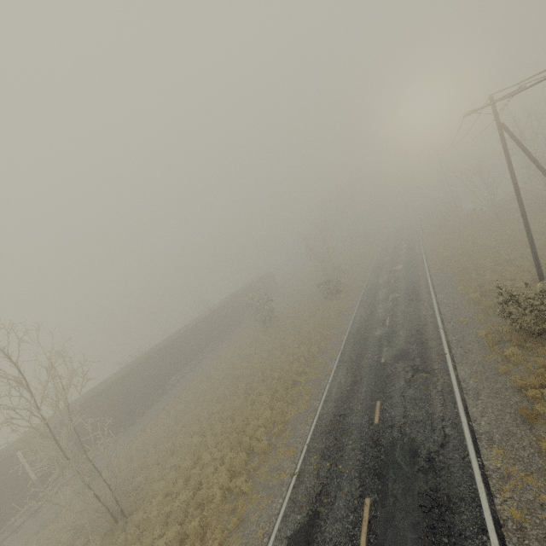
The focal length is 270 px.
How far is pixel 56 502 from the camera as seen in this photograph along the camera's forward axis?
516 inches

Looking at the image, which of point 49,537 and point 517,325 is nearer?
point 517,325

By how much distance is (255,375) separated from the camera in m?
24.9

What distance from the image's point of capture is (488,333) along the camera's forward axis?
1465 centimetres

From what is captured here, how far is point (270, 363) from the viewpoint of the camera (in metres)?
25.9

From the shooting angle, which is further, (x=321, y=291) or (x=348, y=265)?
(x=348, y=265)

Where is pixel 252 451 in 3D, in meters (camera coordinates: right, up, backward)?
(-1.17, -10.40, -15.89)

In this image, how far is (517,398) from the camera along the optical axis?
11.3 meters

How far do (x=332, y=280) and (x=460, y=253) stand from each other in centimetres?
1457

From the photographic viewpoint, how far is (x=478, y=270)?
23.5m

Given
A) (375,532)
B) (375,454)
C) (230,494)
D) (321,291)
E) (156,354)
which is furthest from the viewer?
(321,291)

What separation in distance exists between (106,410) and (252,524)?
1919 centimetres

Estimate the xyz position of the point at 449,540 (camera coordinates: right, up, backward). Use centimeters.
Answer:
(513, -779, -795)

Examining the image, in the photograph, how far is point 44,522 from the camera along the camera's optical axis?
1839 centimetres

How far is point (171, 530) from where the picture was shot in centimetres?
1264

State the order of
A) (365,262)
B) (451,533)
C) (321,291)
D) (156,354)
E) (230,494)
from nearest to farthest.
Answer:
(451,533) → (230,494) → (156,354) → (321,291) → (365,262)

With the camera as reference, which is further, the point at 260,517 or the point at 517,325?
the point at 517,325

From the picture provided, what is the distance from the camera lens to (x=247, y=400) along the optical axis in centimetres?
2125

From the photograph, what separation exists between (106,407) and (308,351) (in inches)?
744

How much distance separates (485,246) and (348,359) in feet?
69.6
